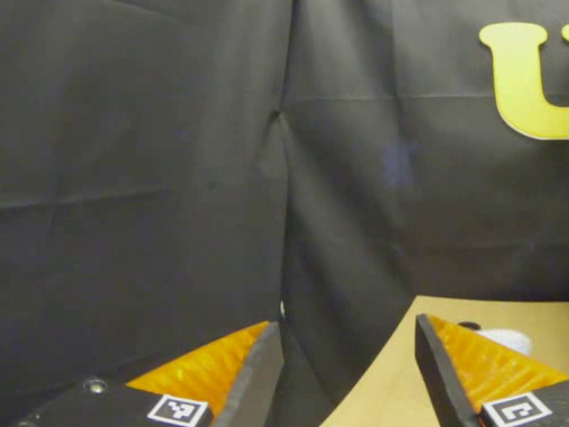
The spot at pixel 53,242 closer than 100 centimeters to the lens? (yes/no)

yes

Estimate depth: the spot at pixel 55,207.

roughly 53.6 centimeters

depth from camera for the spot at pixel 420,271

roughly 86.6 centimeters

